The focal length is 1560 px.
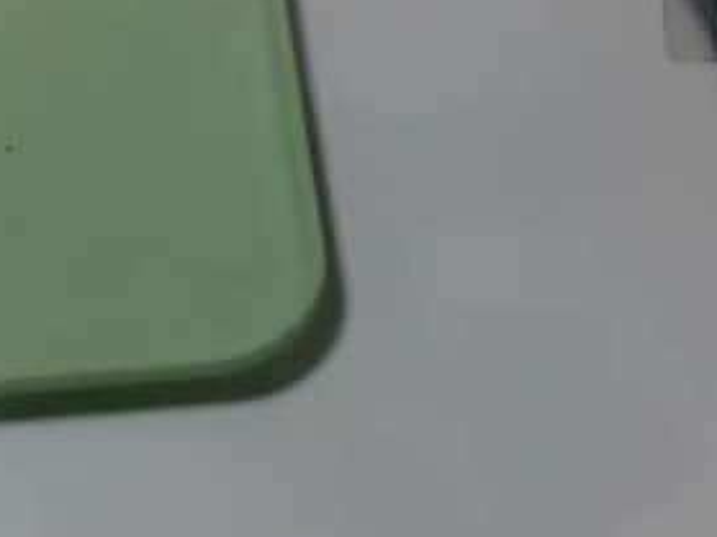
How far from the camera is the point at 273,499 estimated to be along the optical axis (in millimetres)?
379

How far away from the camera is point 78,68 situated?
450 millimetres

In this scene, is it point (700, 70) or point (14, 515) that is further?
point (700, 70)

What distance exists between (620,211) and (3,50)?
18.0cm

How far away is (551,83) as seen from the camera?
1.517 ft

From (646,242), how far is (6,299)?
6.75 inches

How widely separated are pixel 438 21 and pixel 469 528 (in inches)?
6.52

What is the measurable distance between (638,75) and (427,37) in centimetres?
6.1

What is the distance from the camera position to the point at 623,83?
0.46 metres

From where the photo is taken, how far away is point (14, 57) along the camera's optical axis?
0.45 m

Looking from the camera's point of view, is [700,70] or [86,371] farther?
[700,70]

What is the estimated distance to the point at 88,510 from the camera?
14.67 inches

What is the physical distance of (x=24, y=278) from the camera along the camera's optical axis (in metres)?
0.41

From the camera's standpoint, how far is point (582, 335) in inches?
16.27

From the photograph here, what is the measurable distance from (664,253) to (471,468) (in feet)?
0.28

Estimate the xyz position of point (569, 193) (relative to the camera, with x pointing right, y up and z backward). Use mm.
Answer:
(57, 20, -440)

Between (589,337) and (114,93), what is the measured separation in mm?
149

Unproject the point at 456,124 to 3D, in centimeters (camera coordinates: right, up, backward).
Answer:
(2.7, 4.1, -45.1)

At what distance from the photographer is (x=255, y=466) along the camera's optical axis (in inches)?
15.10

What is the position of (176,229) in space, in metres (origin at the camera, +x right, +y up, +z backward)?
(-0.049, 0.011, -0.419)
